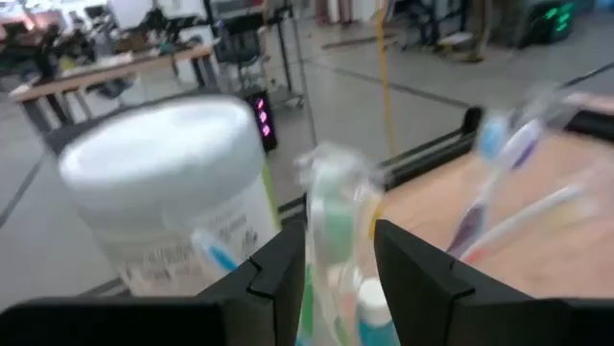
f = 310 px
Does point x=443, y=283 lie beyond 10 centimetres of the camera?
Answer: no
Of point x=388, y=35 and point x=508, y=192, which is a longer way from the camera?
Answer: point x=388, y=35
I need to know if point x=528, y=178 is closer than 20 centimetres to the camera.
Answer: no
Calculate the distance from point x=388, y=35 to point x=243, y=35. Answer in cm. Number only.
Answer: 285.2
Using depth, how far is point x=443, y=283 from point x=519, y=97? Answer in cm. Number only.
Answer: 319.1
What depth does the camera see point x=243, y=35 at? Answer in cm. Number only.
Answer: 322.5
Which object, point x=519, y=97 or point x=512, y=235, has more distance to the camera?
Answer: point x=519, y=97
